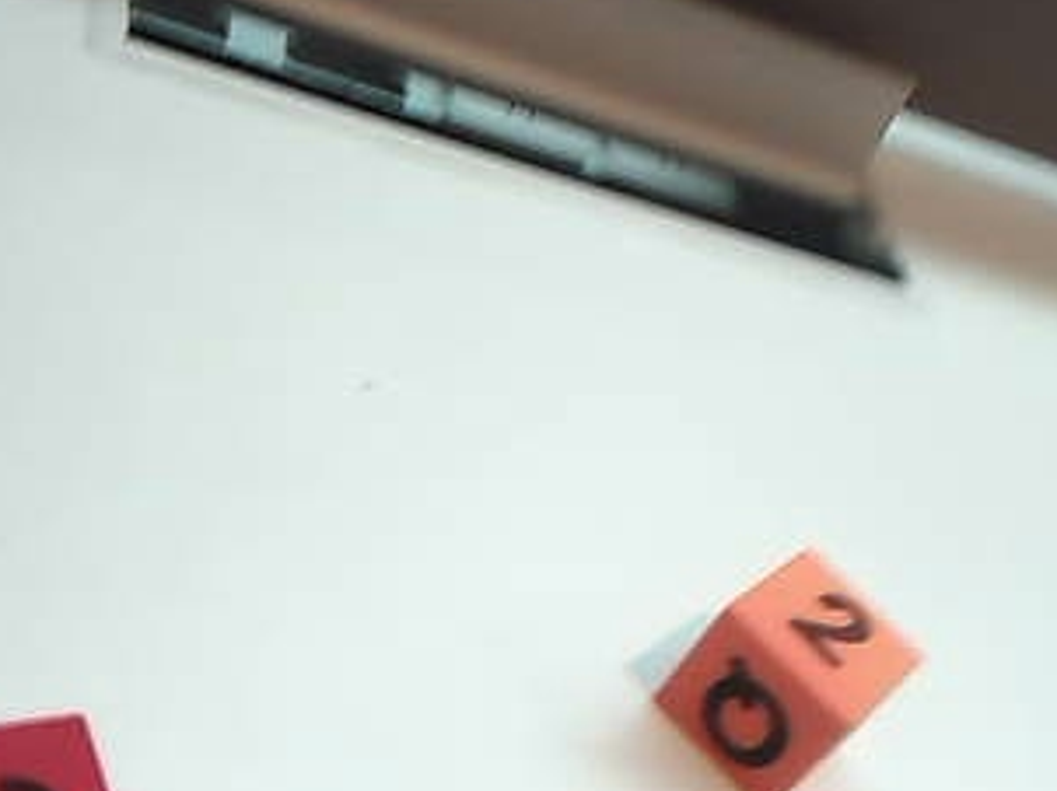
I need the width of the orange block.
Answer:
About 7 centimetres across.
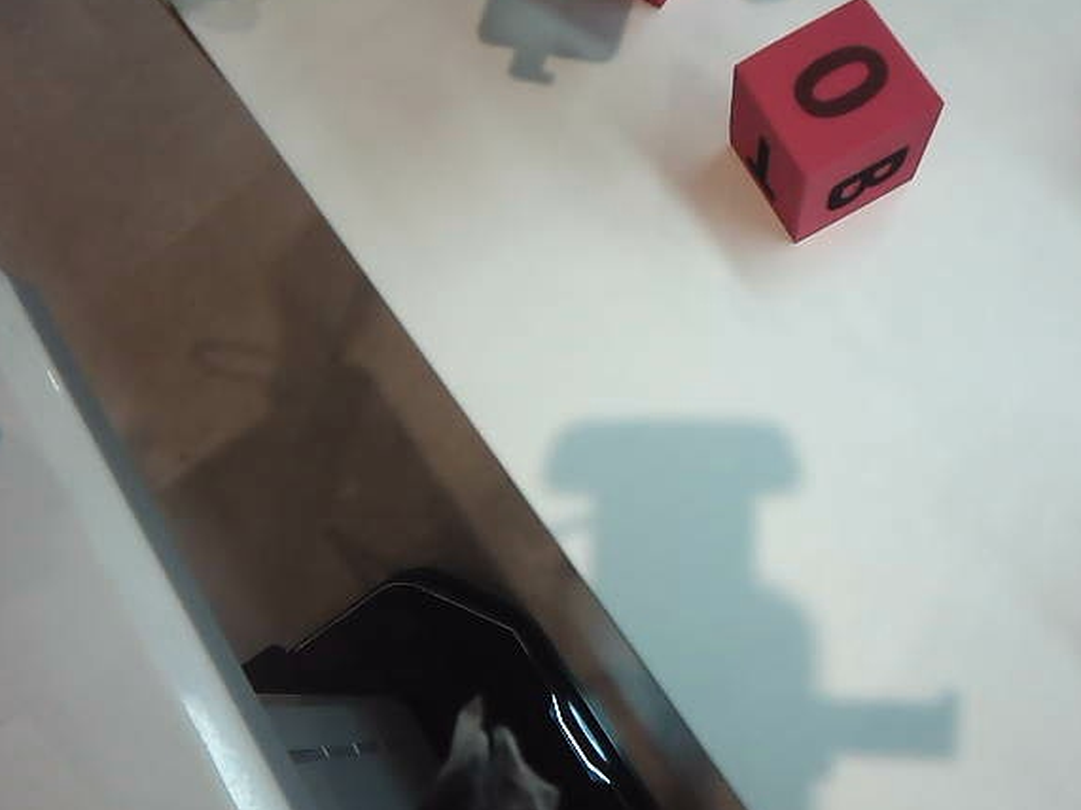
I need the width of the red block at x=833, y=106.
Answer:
About 7 centimetres across.
